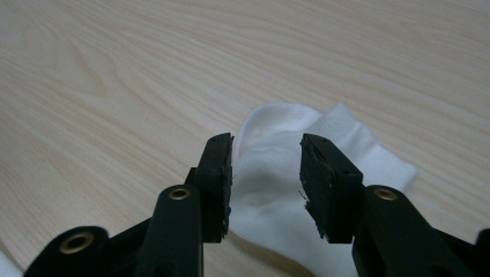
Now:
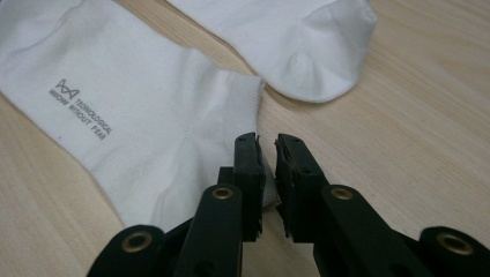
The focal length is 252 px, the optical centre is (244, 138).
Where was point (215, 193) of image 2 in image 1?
on the gripper
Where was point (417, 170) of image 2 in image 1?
out of view
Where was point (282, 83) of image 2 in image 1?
out of view
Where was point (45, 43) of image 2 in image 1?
out of view
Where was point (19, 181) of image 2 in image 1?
out of view
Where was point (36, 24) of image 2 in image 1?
out of view
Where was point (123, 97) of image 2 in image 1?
out of view
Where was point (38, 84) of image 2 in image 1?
out of view
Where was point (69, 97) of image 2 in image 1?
out of view
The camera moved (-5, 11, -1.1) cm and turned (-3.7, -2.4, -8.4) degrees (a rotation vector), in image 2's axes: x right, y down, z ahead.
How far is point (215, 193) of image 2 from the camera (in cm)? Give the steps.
In image 1: it moves with the camera, so can't triangulate
Estimated depth ≈ 6.9 cm
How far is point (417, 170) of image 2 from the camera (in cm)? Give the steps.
In image 1: out of view, so can't triangulate
Estimated depth ≈ 11.7 cm
